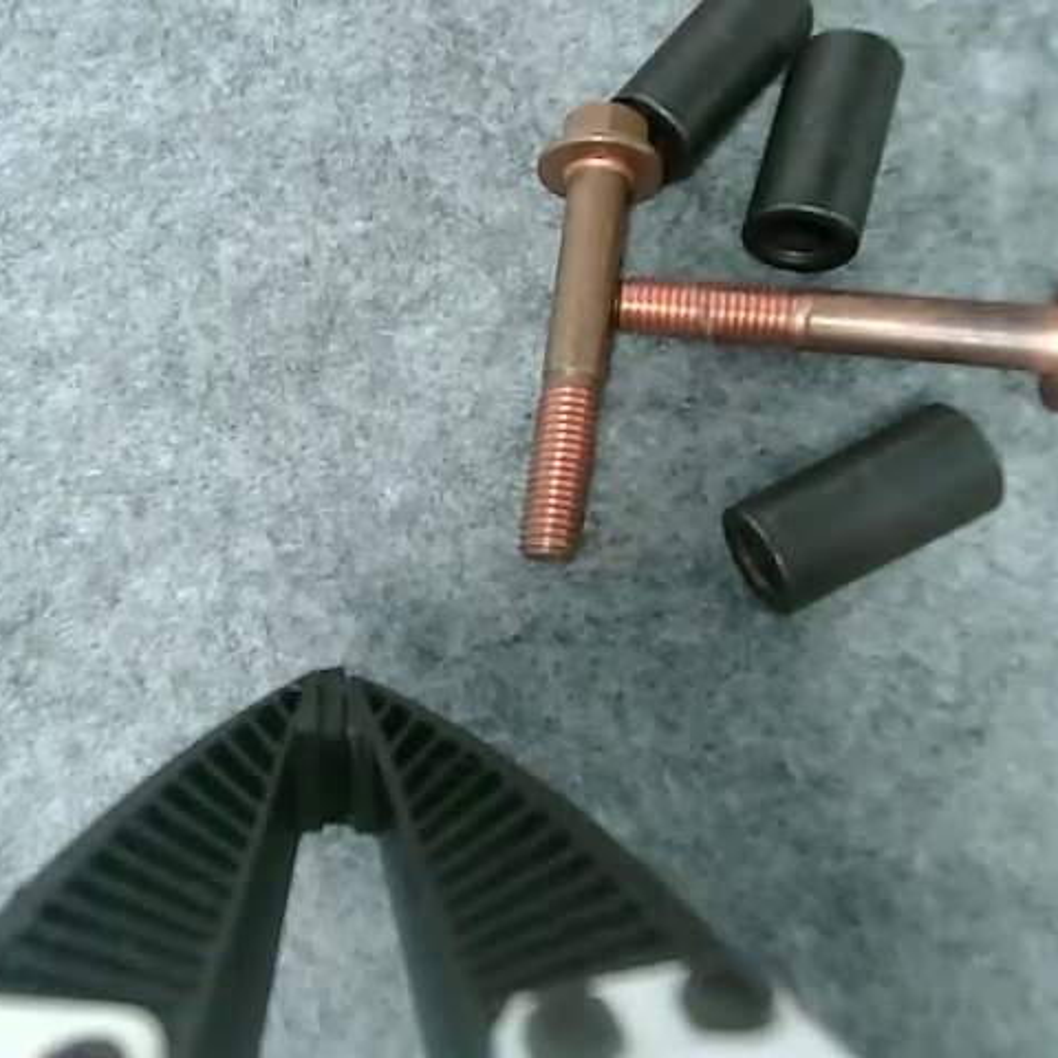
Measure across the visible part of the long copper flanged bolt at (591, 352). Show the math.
True span ~ 6.8 cm
Endpoints: (583, 521), (604, 103)
Span in pixels = sqrt((604 - 583)**2 + (521 - 103)**2) = 419 px
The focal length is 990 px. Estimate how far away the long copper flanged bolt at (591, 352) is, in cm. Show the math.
Depth = focal length * true span / span in pixels = 990 * 6.8 / 419 = 16.1 cm
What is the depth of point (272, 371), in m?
0.177
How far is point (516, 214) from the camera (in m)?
0.178
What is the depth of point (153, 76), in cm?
20.0
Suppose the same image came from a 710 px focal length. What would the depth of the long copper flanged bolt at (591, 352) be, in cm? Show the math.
Depth = focal length * true span / span in pixels = 710 * 6.8 / 419 = 11.5 cm
